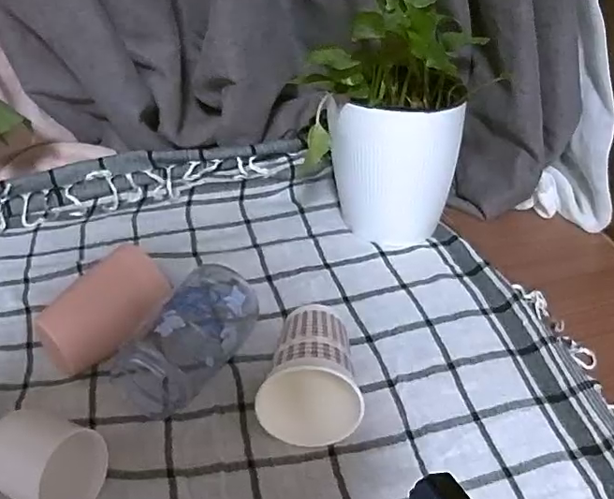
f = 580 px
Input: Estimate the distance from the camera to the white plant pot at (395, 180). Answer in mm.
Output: ~553 mm
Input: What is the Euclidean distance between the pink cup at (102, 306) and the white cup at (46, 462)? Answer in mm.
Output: ~164 mm
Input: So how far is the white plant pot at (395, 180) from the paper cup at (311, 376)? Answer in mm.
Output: ~252 mm
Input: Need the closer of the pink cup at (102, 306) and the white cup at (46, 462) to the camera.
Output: the white cup
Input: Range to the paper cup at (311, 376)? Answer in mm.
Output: ~367 mm
